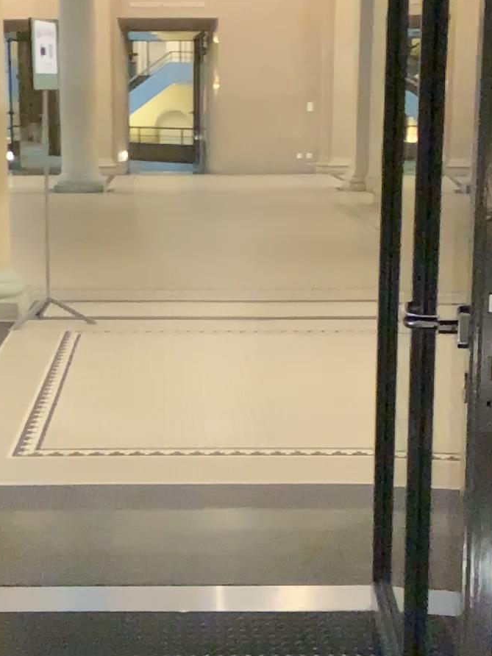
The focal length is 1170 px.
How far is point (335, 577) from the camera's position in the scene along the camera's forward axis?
3.45m

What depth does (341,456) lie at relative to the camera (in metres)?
4.44

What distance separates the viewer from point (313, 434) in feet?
15.2

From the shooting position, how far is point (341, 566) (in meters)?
3.52

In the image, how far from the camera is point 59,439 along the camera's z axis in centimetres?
460

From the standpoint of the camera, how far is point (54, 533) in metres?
3.75
